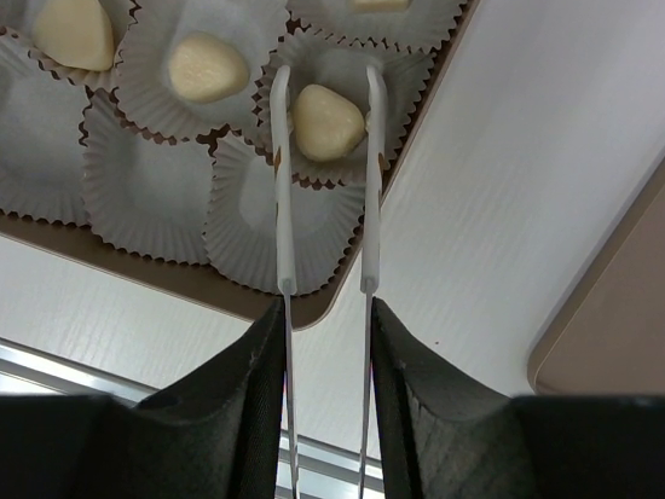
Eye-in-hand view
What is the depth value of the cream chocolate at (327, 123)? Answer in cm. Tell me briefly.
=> The range from the camera to the cream chocolate at (327, 123) is 19.7 centimetres.
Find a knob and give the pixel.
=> There isn't a knob in this view.
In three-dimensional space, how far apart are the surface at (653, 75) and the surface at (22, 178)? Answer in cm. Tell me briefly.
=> The surface at (653, 75) and the surface at (22, 178) sit about 30.4 centimetres from each other.
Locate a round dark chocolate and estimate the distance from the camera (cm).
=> I can't tell, because I don't see any round dark chocolate.
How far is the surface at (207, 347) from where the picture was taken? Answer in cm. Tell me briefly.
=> In camera coordinates, the surface at (207, 347) has a depth of 26.9 centimetres.
